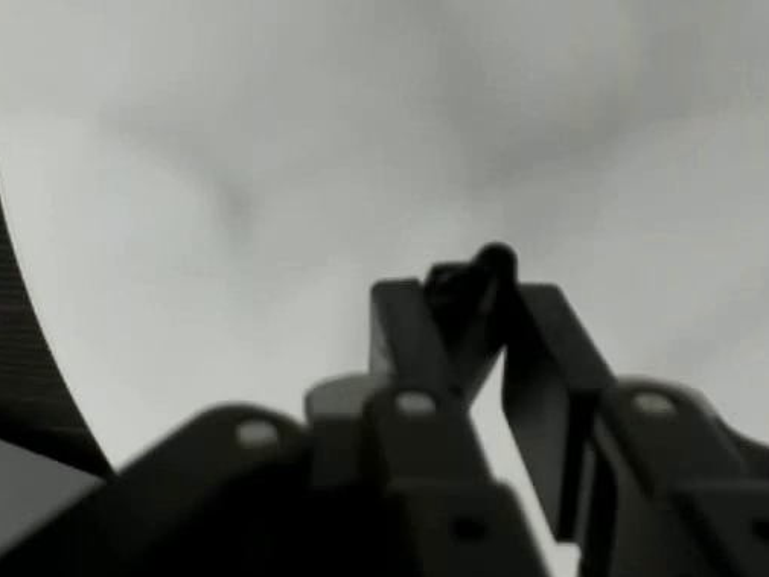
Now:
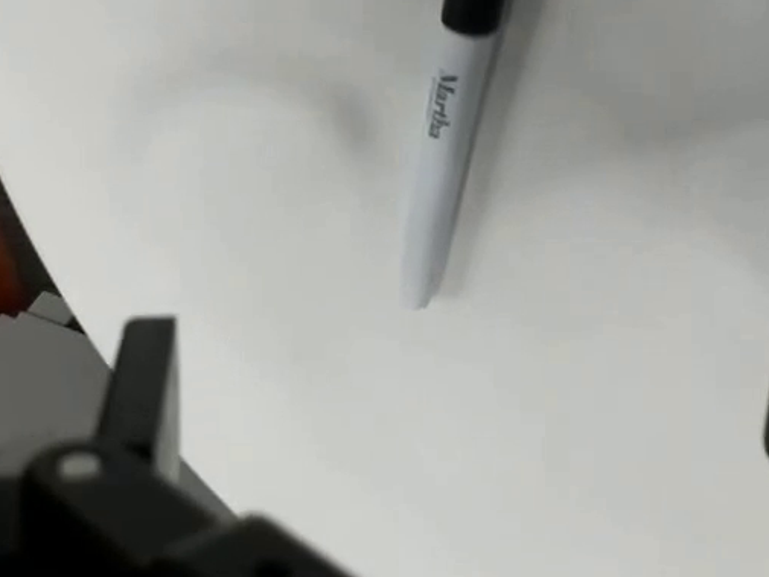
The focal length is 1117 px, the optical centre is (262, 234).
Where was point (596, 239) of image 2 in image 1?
hidden
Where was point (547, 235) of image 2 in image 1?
hidden
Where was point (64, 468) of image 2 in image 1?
on the gripper
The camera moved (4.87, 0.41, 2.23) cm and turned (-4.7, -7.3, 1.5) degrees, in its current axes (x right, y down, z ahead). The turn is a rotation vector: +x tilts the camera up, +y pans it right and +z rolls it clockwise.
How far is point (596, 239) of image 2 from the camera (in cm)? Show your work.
Match in image 1: hidden, so can't triangulate
Estimated depth: about 27.7 cm
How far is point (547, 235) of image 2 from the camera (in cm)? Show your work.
Match in image 1: hidden, so can't triangulate
Estimated depth: about 28.1 cm
